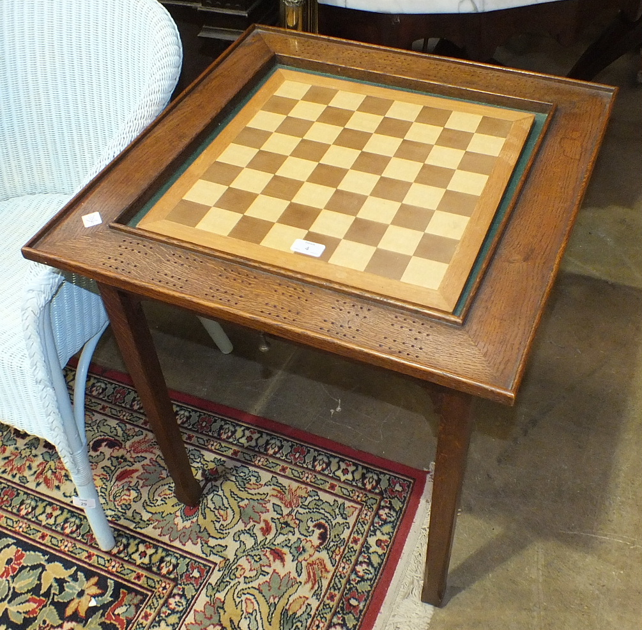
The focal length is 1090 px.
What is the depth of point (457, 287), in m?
1.404
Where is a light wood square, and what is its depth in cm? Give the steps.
Position in the image: (424, 273)
Opposite edges: (403, 273), (444, 273)
Size in pixels = 444 - 403 = 41 px
Physical size ≈ 5.5 cm
Distance from the camera = focal length * physical size / size in pixels = 1090 * 5.5 / 41 = 146.2 cm
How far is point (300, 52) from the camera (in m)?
1.797
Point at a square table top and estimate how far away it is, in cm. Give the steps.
Position in the image: (338, 292)
Opposite edges: (73, 202), (580, 202)
Size in pixels = 580 - 73 = 507 px
Physical size ≈ 71.0 cm
Distance from the camera = focal length * physical size / size in pixels = 1090 * 71.0 / 507 = 152.6 cm
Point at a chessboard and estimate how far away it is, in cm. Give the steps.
Position in the image: (349, 186)
Opposite edges: (153, 203), (506, 183)
Size in pixels = sqrt((506 - 153)^2 + (203 - 183)^2) = 354 px
Physical size ≈ 50.4 cm
Distance from the camera = focal length * physical size / size in pixels = 1090 * 50.4 / 354 = 155.2 cm
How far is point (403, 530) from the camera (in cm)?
192.6
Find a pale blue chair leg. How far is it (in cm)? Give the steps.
Position in the image: (76, 437)
Opposite edges: (48, 306), (103, 549)
Size in pixels = sqrt((103 - 48)^2 + (549 - 306)^2) = 249 px
Physical size ≈ 39.8 cm
Distance from the camera = focal length * physical size / size in pixels = 1090 * 39.8 / 249 = 174.2 cm
